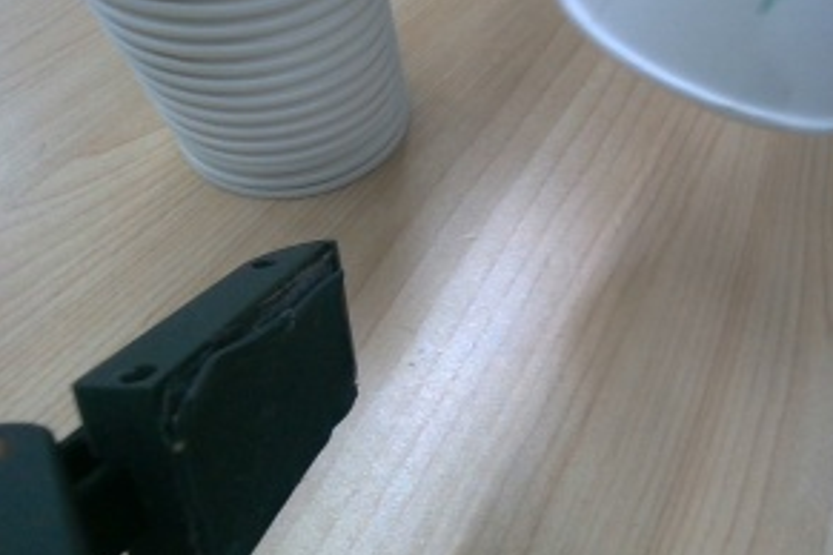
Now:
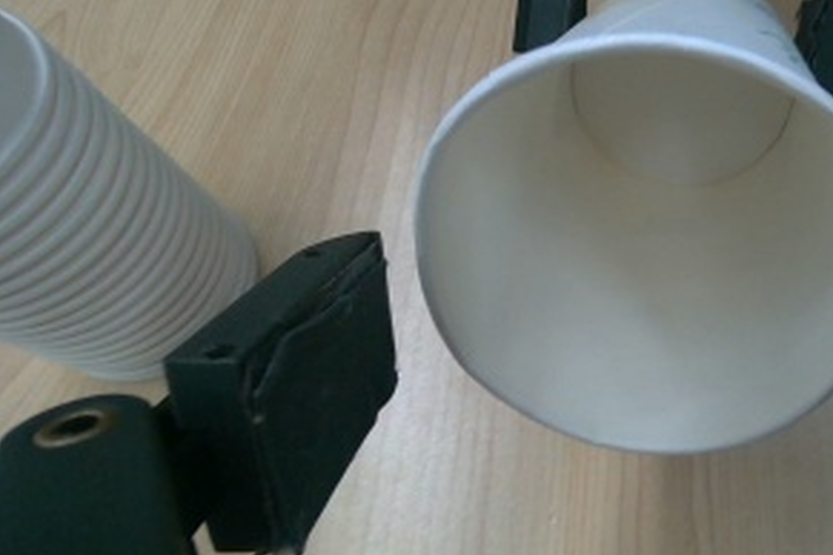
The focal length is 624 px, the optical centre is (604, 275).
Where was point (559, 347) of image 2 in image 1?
moved
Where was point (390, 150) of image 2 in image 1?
[581, 81]
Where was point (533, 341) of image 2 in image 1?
moved
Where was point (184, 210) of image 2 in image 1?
[375, 24]
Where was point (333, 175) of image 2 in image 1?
[515, 83]
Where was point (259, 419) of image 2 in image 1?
on the gripper
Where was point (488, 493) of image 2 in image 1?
[562, 465]
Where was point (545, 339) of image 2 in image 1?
moved
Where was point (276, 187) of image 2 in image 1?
[454, 72]
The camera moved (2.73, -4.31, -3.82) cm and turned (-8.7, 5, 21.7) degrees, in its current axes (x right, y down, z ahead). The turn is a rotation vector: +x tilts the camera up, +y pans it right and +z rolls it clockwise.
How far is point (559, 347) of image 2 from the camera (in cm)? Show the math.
Same point in image 1: it moved, so can't triangulate
Depth ≈ 12.0 cm
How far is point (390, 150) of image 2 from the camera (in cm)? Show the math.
Same point in image 1: (581, 81)
Lens distortion: small
Corrected for the turn = (581, 81) rotated by (8.7, -5, -21.7) degrees = (430, 5)
Parallax in y = 5 - 150 = -145 px
Pixels from centre = 5 - 275 = -270 px
Depth = (focal length * move down - pixels from centre * move ahead) / parallax = (624 * (-4.31) - (-270) * (-3.82)) / (-145) = (-2689.44 - 1031.4) / (-145) = -3720.84 / (-145) = 25.7 cm
